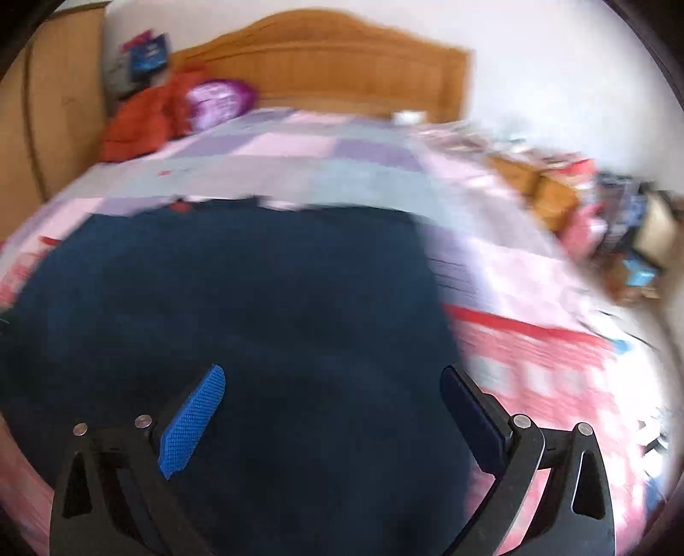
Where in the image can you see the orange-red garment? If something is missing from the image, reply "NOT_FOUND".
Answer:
(x=141, y=120)
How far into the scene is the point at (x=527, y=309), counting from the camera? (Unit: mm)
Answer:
318mm
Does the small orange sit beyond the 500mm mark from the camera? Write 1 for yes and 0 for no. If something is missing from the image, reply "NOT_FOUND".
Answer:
NOT_FOUND
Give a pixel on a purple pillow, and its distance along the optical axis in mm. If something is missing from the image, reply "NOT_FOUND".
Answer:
(x=218, y=101), 985mm
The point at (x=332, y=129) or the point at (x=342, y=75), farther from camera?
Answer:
the point at (x=342, y=75)
